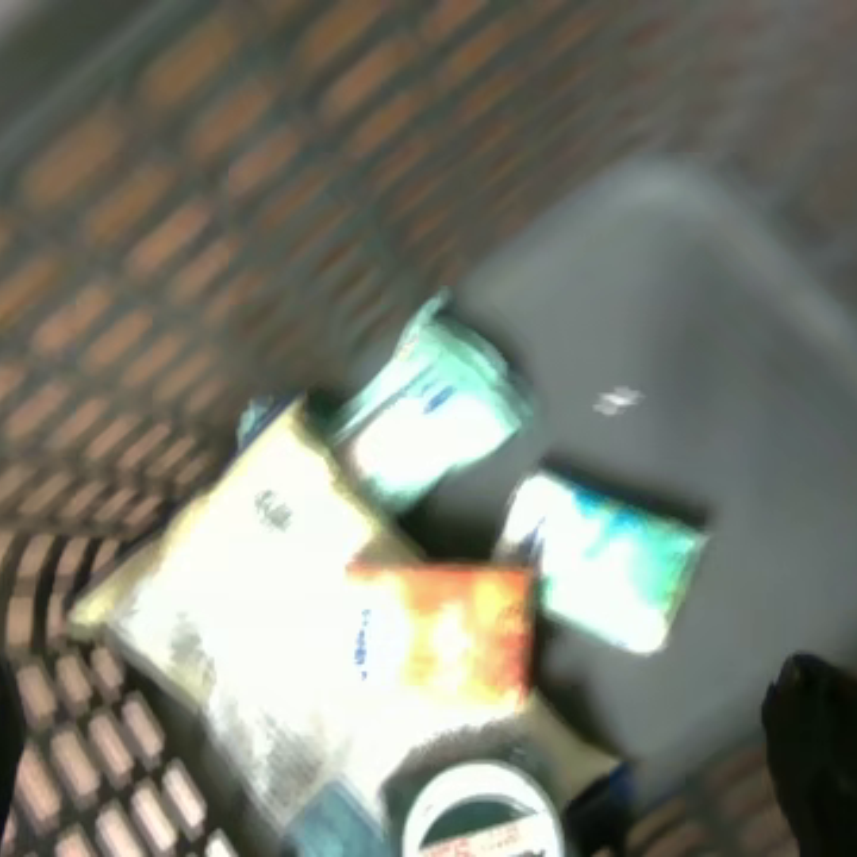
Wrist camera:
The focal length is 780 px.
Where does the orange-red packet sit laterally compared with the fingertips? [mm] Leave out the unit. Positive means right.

23

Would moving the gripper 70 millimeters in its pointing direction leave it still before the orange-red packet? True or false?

True

